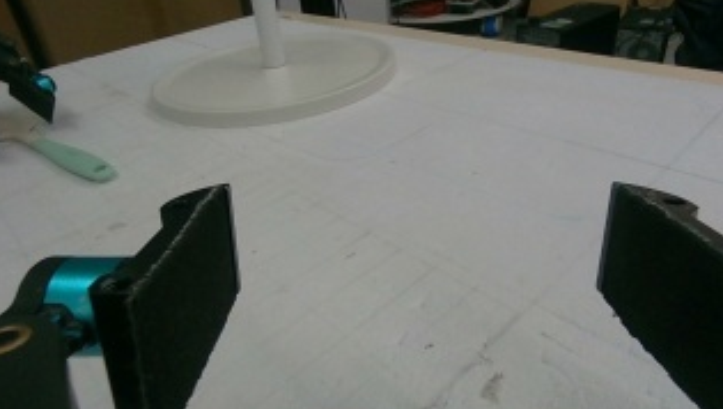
Prompt: Estimate the camera's range to the spot at column 721, row 180.
Response: 23.1 cm

Prompt: Please estimate how far the spot at column 574, row 283 lies from the spot at column 430, row 306.
Response: 5.5 cm

Prompt: Work out how far the spot at column 430, row 306 is from the camera's viewpoint.
Response: 18.3 cm

Prompt: Could you estimate how far the spot at column 402, row 361 is from the camera?
Response: 16.4 cm

Prompt: Is the camera closer to the spot at column 402, row 42 than to the spot at column 148, row 139? (Y/N)
Response: N

Prompt: Is the spot at column 51, row 31 nearer the camera than the spot at column 574, row 283, or is it the reverse?
Response: the spot at column 574, row 283

